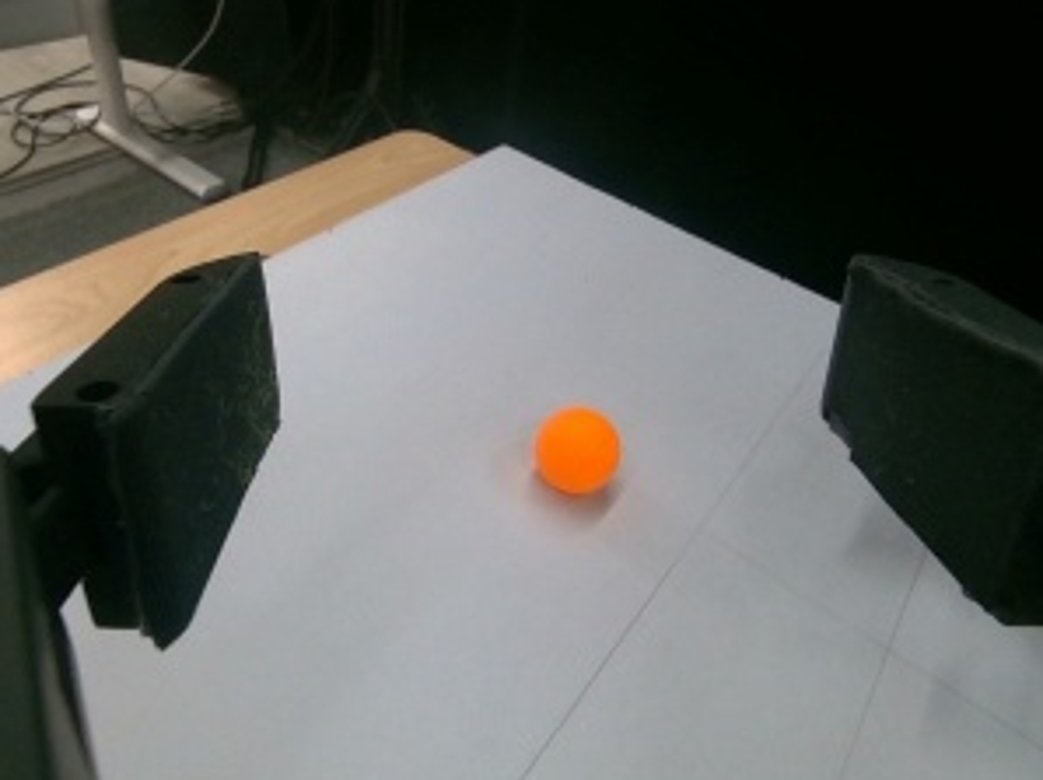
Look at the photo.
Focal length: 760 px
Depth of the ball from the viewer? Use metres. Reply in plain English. The distance between the lens and the ball is 0.341 meters.
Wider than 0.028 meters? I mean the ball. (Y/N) Y.
